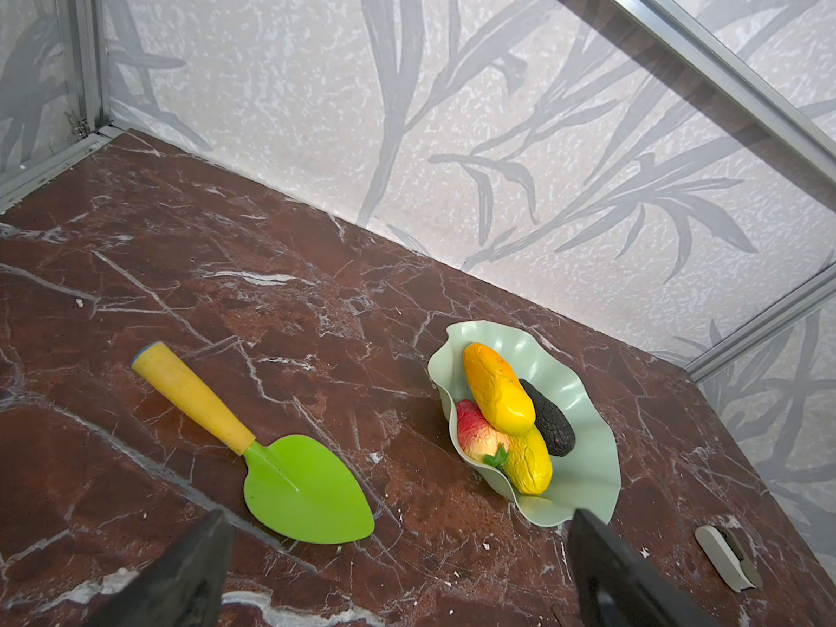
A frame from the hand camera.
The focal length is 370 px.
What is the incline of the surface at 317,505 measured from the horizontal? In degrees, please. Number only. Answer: 13
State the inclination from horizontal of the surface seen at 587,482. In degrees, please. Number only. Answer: 54
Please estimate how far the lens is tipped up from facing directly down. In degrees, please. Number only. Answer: 55
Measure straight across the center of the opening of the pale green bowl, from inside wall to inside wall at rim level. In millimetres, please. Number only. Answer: 204
